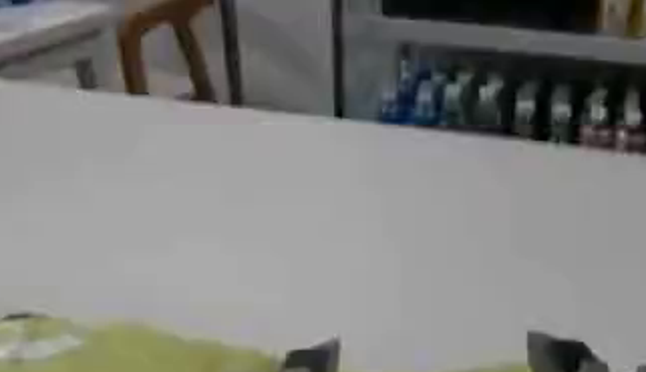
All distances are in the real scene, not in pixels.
A straight line from the point at (129, 87) to the point at (260, 1) would be 729 mm long.
Seen from the camera, the point at (129, 87) lies at a depth of 1522 mm.
Of the point at (166, 103) and the point at (200, 169), the more distant from the viewpoint is the point at (166, 103).
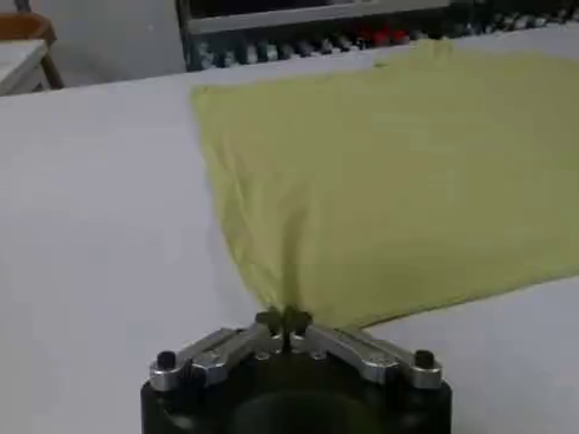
A straight line from the point at (540, 145) to the point at (382, 262) would be 235 mm long.
Seen from the camera, the point at (123, 73) lies at a depth of 1769 mm.
Of the point at (203, 126) and the point at (410, 248), the more distant from the viewpoint is the point at (203, 126).
